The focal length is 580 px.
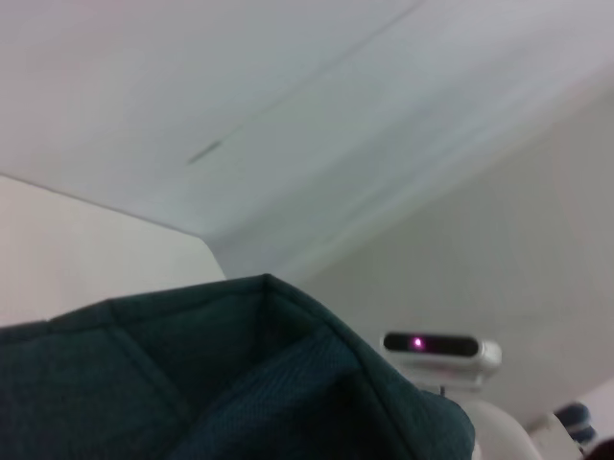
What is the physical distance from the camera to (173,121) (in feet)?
1.861

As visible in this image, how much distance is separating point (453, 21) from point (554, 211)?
3.028ft

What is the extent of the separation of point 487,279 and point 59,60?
4.170 ft

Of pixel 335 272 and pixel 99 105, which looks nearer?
pixel 99 105

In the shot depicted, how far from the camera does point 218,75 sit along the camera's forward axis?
534 mm

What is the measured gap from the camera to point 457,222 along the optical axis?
1.488m

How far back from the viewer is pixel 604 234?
4.723ft

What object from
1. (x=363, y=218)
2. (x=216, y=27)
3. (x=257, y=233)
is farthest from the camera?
(x=363, y=218)

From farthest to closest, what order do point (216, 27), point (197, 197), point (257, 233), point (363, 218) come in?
1. point (363, 218)
2. point (257, 233)
3. point (197, 197)
4. point (216, 27)

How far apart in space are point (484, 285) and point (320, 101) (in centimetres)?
96.6

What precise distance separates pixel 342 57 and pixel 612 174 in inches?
42.45

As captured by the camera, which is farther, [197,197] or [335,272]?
[335,272]

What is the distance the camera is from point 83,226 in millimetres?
596

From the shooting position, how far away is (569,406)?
1.883 meters

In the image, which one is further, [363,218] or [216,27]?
[363,218]

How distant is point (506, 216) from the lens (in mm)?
1470

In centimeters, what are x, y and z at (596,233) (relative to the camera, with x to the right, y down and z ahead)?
(72.1, 0.1, 144.2)

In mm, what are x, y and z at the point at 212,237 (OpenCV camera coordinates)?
(-140, 7, 927)

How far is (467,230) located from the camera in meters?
1.485

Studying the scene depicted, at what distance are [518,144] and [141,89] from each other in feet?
3.717

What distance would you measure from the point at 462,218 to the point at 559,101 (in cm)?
36.9

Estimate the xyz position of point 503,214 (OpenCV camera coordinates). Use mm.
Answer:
(506, -47, 1471)

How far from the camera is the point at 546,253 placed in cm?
146.5
